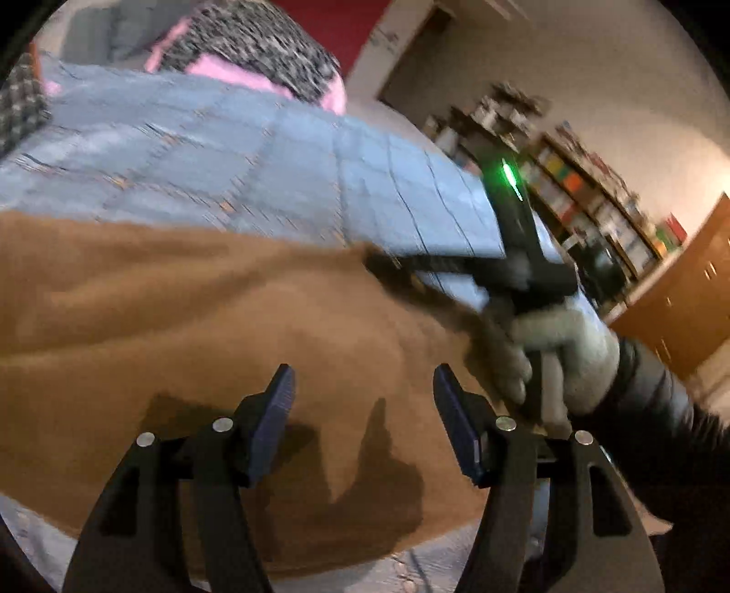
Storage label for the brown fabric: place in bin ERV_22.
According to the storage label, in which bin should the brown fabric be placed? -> Bin ERV_22
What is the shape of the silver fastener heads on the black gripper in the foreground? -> Round
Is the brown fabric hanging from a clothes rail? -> No, it is not.
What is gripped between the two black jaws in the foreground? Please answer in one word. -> Nothing
So how far away from us is pixel <216, 284> in this picture? Answer in centimeters. -> The camera's distance to pixel <216, 284> comes out to 17.7 centimeters.
what is distance of pixel <516, 249> to the camera
Answer in centimeters. -> The depth at pixel <516, 249> is 18.0 centimeters.
Checking: how far is pixel <531, 182> from the spot at <192, 319>? Answer in centimeters. -> The real-world distance between pixel <531, 182> and the spot at <192, 319> is approximately 309.3 centimeters.
What is the distance between the camera and the spot at <192, 319>? Answer in centimeters. -> From where the picture was taken, the spot at <192, 319> is about 14.9 centimeters away.
